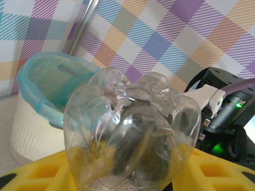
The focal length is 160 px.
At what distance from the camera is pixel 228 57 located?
23.25 inches

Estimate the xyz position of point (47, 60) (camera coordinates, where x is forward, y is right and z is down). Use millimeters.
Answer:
(492, -248, -108)

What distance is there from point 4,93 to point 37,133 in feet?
1.24

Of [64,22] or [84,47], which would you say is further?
[84,47]

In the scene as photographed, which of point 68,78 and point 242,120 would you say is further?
point 68,78

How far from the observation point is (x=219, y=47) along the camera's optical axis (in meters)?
0.59

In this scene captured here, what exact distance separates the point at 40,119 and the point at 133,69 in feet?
1.53

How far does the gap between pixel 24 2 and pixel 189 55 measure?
0.59 meters

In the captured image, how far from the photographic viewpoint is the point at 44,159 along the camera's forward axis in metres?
0.07

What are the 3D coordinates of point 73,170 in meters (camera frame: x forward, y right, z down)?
(0.064, -0.022, 0.031)

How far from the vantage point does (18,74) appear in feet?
1.25

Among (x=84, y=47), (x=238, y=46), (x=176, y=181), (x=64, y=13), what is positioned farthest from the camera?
(x=84, y=47)

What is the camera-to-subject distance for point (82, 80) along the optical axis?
1.931 feet

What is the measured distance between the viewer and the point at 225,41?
579 mm

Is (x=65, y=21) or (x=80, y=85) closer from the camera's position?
(x=80, y=85)

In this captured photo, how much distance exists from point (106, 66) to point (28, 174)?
2.445ft

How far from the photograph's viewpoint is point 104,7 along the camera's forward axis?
2.284 feet

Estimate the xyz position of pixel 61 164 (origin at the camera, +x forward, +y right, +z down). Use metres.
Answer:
(0.070, -0.029, 0.030)

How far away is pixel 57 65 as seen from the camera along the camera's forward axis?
53.3cm

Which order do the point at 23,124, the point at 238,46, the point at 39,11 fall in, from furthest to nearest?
the point at 238,46 → the point at 39,11 → the point at 23,124

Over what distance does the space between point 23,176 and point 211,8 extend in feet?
2.27

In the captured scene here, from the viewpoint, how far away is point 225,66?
0.60 metres

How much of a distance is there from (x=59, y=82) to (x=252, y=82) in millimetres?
556
